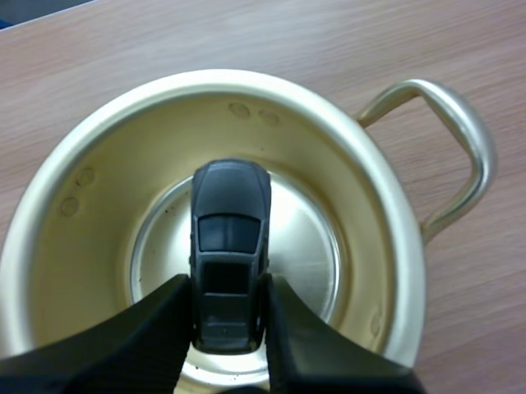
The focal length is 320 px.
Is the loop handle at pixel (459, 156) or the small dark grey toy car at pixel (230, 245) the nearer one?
The small dark grey toy car is nearer the lens.
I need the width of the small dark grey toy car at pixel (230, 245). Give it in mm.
Maybe 24 mm.
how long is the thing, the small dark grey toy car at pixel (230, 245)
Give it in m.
0.07 m.
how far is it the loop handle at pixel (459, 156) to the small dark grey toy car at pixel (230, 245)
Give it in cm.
Best guess: 15 cm.
